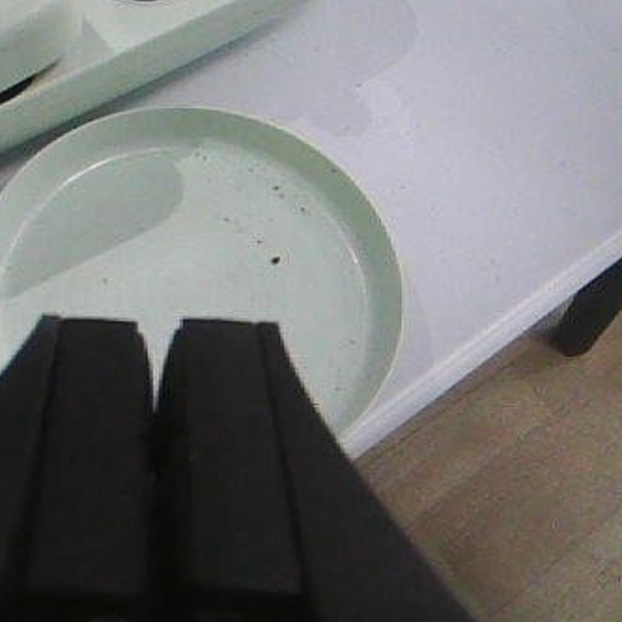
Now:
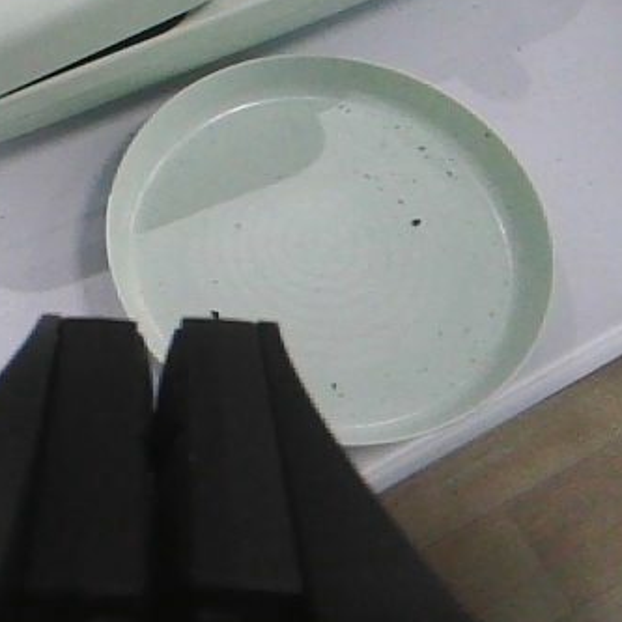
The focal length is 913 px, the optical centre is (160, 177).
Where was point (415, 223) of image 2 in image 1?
[274, 261]
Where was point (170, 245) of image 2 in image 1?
[38, 308]
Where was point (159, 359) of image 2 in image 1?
hidden
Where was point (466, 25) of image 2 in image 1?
[309, 66]
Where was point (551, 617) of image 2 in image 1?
out of view
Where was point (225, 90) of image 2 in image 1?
[82, 148]
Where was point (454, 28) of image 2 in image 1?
[298, 70]
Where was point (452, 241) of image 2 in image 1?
[311, 275]
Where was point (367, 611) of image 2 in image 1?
on the gripper
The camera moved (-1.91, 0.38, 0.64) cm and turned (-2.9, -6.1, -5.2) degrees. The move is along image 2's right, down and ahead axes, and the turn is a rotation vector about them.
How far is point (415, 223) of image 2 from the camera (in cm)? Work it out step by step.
Match in image 1: (274, 261)
Lens distortion: small
With the camera's turn undone = (274, 261) rotated by (2.9, 6.1, 5.2) degrees = (368, 230)
Shift in x = 368 − 415 = -47 px
Pixels from centre = 368 − 160 = 208 px
Depth = (focal length × move right − pixels from centre × move ahead) ÷ shift = (913 × (-1.91) − 208 × 0.64) ÷ (-47) = (-1743.83 − 133.12) ÷ (-47) = -1876.95 ÷ (-47) = 39.9 cm
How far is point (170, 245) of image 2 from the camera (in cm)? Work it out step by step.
Match in image 1: (38, 308)
Lens distortion: small
With the camera's turn undone = (38, 308) rotated by (2.9, 6.1, 5.2) degrees = (127, 253)
Shift in x = 127 − 170 = -43 px
Pixels from centre = 127 − 160 = -33 px
Depth = (focal length × move right − pixels from centre × move ahead) ÷ shift = (913 × (-1.91) − (-33) × 0.64) ÷ (-43) = (-1743.83 − (-21.12)) ÷ (-43) = -1722.71 ÷ (-43) = 40.1 cm
